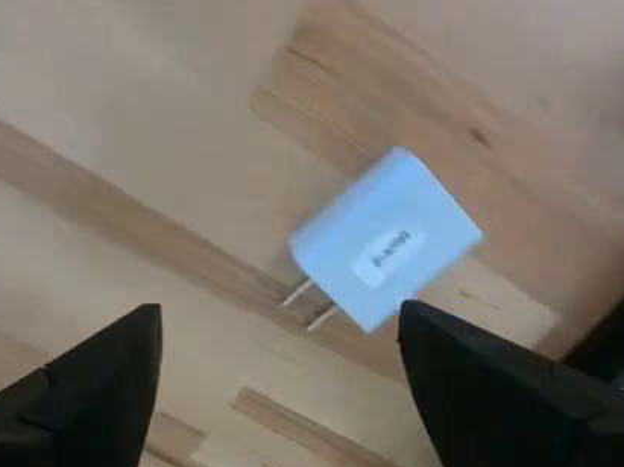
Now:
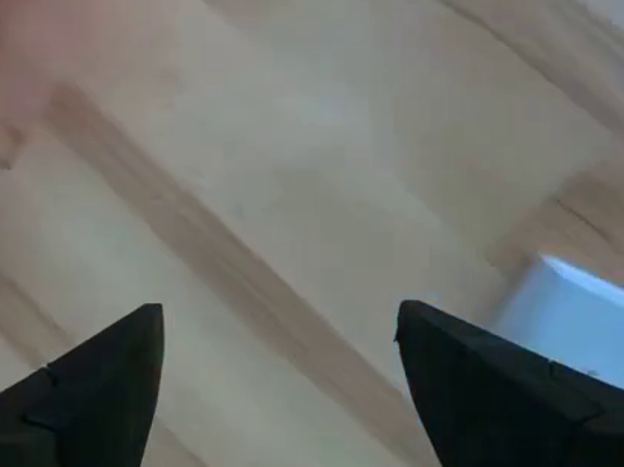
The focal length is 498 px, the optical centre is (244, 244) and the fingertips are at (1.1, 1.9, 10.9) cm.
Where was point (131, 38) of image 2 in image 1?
out of view
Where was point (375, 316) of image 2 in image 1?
[178, 181]
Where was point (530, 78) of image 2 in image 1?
out of view
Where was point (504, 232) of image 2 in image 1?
[253, 81]
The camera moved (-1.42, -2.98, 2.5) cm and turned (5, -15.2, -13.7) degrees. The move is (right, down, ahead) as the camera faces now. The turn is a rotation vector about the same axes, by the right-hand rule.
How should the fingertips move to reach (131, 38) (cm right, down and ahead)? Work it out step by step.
Match in image 1: out of view, so can't triangulate
Depth ~ 16.1 cm
Right of the camera = (x - centre x) * depth / focal length = (131 - 244) * 16.1 / 498 = -3.7 cm
Down from the camera = (y - centre y) * depth / focal length = (38 - 244) * 16.1 / 498 = -6.7 cm
Offset = (right, down, depth) - fingertips = (-3.7, -6.7, 16.1) - (1.1, 1.9, 10.9) = (-4.8, -8.6, 5.2) cm
Would closing now pinch that exact spot? no
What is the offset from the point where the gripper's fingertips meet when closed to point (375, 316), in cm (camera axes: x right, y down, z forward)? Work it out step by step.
Match in image 1: (178, 181)
Lens distortion: small
Without the rotation = (178, 181) rotated by (-5, 15.2, 13.7) degrees = (321, 227)
Shift in y = 227 - 316 = -89 px
Pixels from centre = 227 - 244 = -17 px
Depth = (focal length * move down - pixels from centre * move ahead) / shift = (498 * (-2.98) - (-17) * 2.5) / (-89) = (-1484.04 - (-42.5)) / (-89) = -1441.54 / (-89) = 16.2 cm
Right of the camera = (x - centre x) * depth / focal length = (375 - 244) * 16.2 / 498 = 4.3 cm
Down from the camera = (y - centre y) * depth / focal length = (316 - 244) * 16.2 / 498 = 2.3 cm
Offset = (right, down, depth) - fingertips = (4.3, 2.3, 16.2) - (1.1, 1.9, 10.9) = (3.2, 0.4, 5.3) cm
Would closing now pinch that exact spot? no
